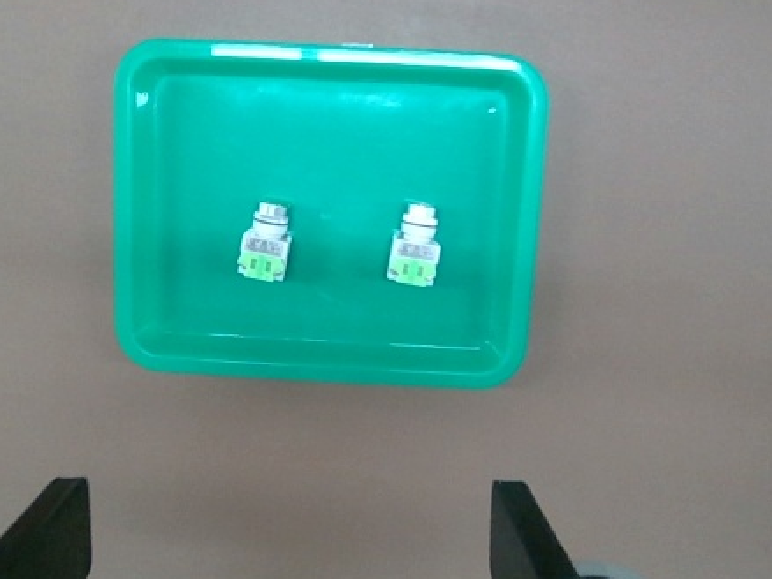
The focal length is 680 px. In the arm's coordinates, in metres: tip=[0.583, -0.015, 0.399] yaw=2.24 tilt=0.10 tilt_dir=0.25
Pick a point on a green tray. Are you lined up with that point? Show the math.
Green tray: pixel (343, 134)
Where the gripper would land: (342, 227)
Error right in the image ≈ 0.002 m
Error up in the image ≈ 0.075 m
Image right, in the arm's axes = (cos(yaw), sin(yaw)) = (cos(2.24), sin(2.24)) = (-0.620, 0.784)
Image up, in the arm's axes = (-sin(yaw), cos(yaw)) = (-0.784, -0.620)
Move = error right · image right + error up · image up = 0.002 · (-0.620, 0.784) + 0.075 · (-0.784, -0.620) = (-0.060, -0.045) m
Goal = tip + move = (0.583, -0.015) + (-0.060, -0.045) = (0.523, -0.060) m
Length of the move = √((-0.060)² + (-0.045)²) = 0.075 m
Lined up (within 0.02 m)? 0.075 ≥ 0.02, so no
